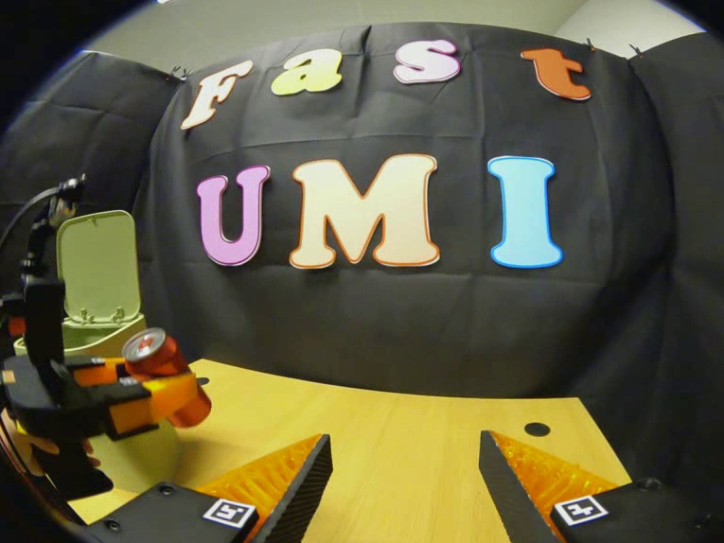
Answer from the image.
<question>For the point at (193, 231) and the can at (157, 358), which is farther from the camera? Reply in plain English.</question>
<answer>The point at (193, 231).</answer>
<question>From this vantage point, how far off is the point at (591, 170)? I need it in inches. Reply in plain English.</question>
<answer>Looks like 21.0 inches.</answer>
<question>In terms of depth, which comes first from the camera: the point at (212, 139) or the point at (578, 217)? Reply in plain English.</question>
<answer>The point at (578, 217) is closer to the camera.</answer>
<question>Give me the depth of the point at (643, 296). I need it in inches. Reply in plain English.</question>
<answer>It's about 19.8 inches away.</answer>
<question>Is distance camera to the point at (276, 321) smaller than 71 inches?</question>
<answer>yes</answer>
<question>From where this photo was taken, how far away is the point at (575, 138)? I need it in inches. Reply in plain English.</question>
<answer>That's 21.6 inches.</answer>
